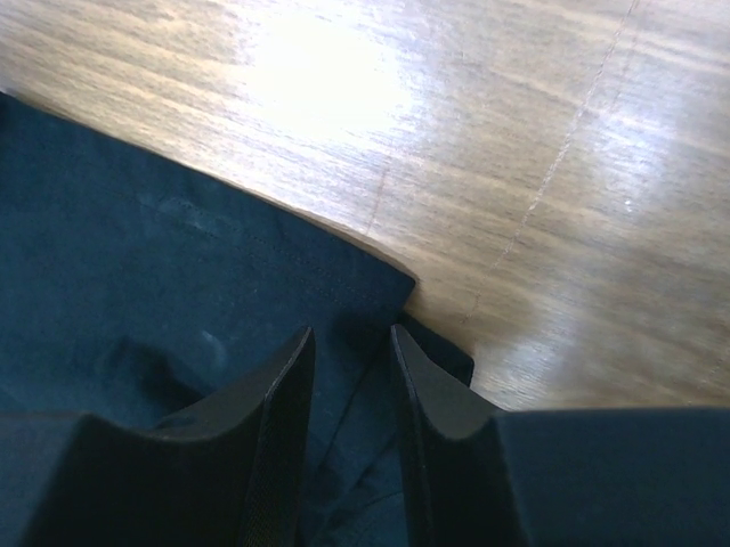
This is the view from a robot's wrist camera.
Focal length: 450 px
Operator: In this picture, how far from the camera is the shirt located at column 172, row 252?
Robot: roughly 0.181 metres
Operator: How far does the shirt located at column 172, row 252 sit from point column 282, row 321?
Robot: roughly 0.054 metres
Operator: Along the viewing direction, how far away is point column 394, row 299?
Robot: roughly 0.161 metres
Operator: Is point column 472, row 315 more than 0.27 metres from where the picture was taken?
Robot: nope
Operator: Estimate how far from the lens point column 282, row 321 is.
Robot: roughly 0.174 metres
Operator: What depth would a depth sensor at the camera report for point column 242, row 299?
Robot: roughly 0.177 metres
